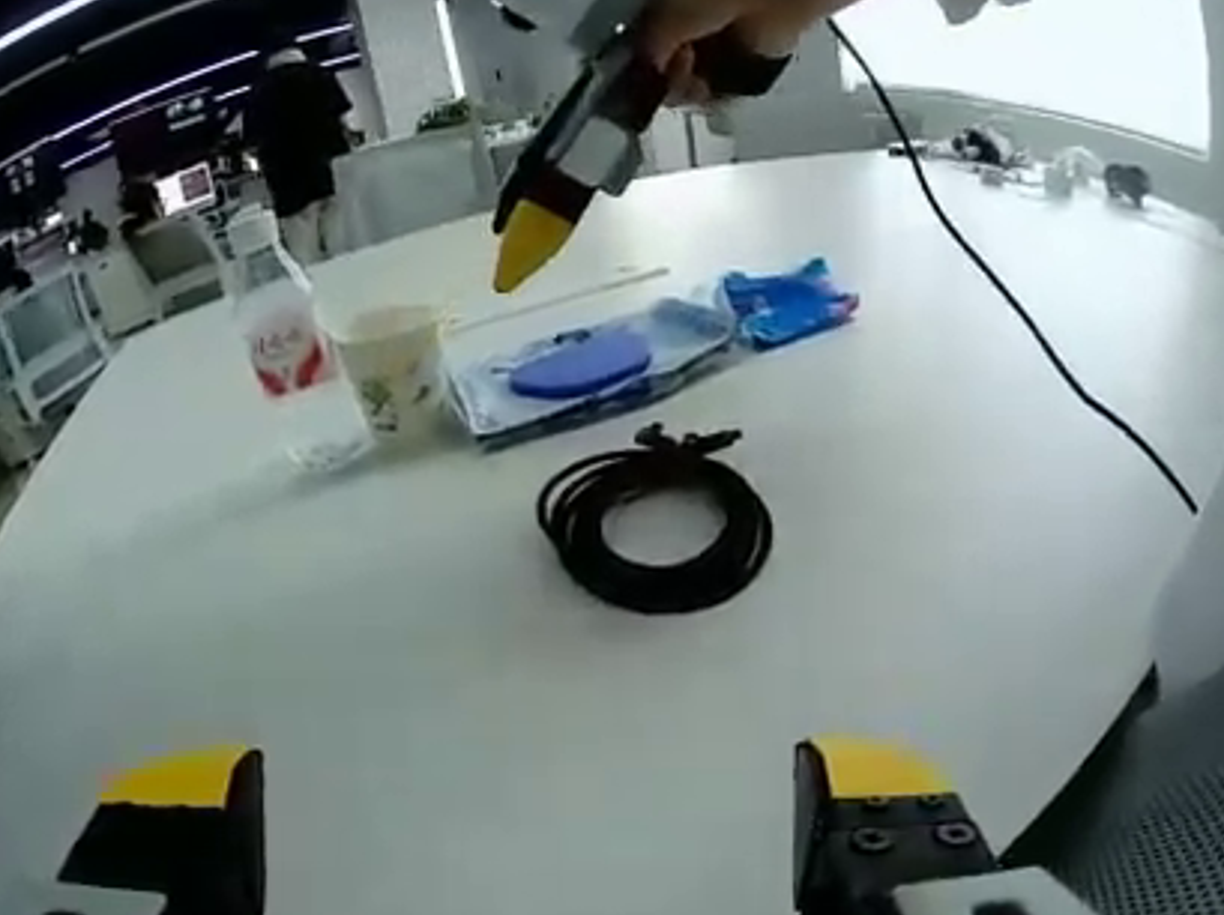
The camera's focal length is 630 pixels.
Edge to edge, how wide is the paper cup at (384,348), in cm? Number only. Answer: 6.2
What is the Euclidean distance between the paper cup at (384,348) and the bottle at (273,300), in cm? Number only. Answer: 7.6
